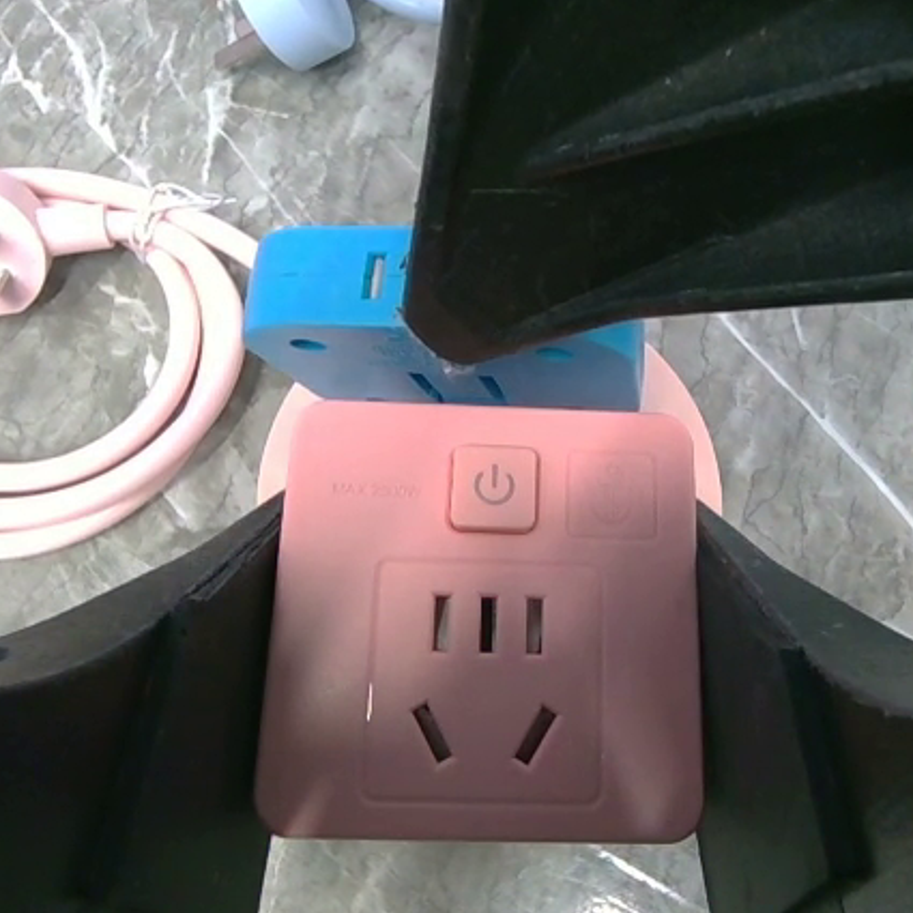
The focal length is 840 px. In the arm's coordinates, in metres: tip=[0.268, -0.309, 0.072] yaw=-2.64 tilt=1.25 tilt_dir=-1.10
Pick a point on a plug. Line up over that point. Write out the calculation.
Plug: at (329, 310)
Where the gripper would land: (496, 511)
Error right in the picture: about -0.027 m
Error up in the picture: about 0.020 m
Picture right, in the arm's axes = (cos(yaw), sin(yaw)) = (cos(-2.64), sin(-2.64)) = (-0.877, -0.481)
Picture up, in the arm's axes = (-sin(yaw), cos(yaw)) = (0.481, -0.877)
Move = error right * picture right + error up * picture up = -0.027 * (-0.877, -0.481) + 0.020 * (0.481, -0.877) = (0.033, -0.005) m
Goal = tip + move = (0.268, -0.309) + (0.033, -0.005) = (0.301, -0.314) m
Distance to move = sqrt(0.033^2 + (-0.005)^2) = 0.033 m
Lined up already (within 0.02 m)? 0.033 >= 0.02, so no
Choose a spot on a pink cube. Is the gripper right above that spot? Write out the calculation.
Pink cube: at (480, 664)
Where the gripper would land: (496, 511)
Error right in the picture: about -0.003 m
Error up in the picture: about -0.029 m
Picture right, in the arm's axes = (cos(yaw), sin(yaw)) = (cos(-2.64), sin(-2.64)) = (-0.877, -0.481)
Picture up, in the arm's axes = (-sin(yaw), cos(yaw)) = (0.481, -0.877)
Move = error right * picture right + error up * picture up = -0.003 * (-0.877, -0.481) + (-0.029) * (0.481, -0.877) = (-0.011, 0.027) m
Goal = tip + move = (0.268, -0.309) + (-0.011, 0.027) = (0.257, -0.282) m
Distance to move = sqrt((-0.011)^2 + 0.027^2) = 0.029 m
Lined up (within 0.02 m)? 0.029 >= 0.02, so no
